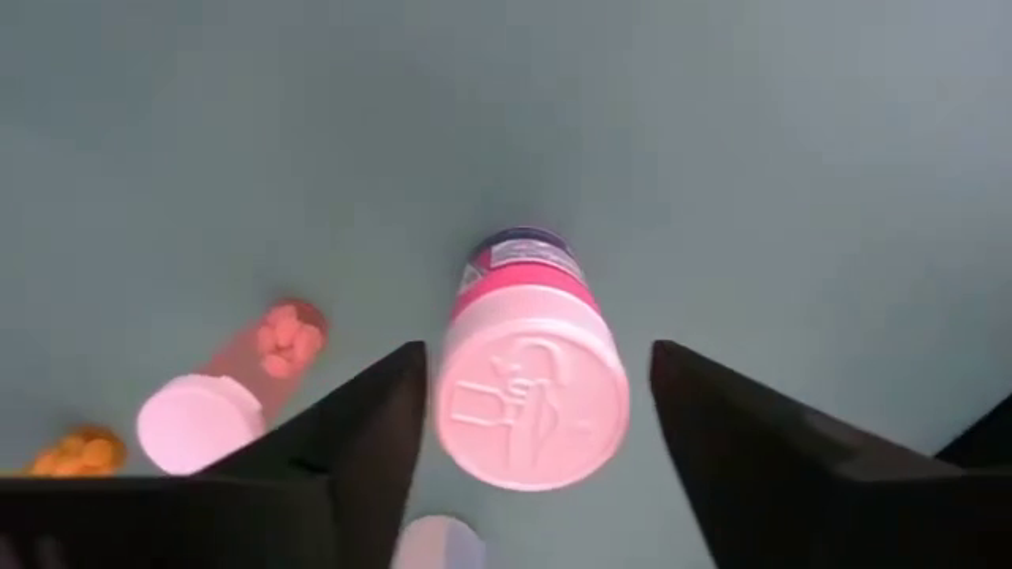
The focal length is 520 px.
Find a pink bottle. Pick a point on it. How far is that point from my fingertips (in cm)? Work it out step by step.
Where the fingertips would meet: at (554, 369), depth ~ 10.9 cm
Pink bottle: at (532, 388), depth ~ 9.2 cm
Forward = object depth - fingertip depth = 9.2 - 10.9 = -1.7 cm
Right of the fingertips ~ -0.6 cm
Down from the fingertips ~ 0.0 cm
Total distance = sqrt(forward**2 + right**2 + down**2) = sqrt((-1.7)**2 + (-0.6)**2 + 0.0**2) = 1.8 cm
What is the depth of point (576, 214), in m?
0.152
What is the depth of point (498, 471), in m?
0.096
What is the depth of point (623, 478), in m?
0.177
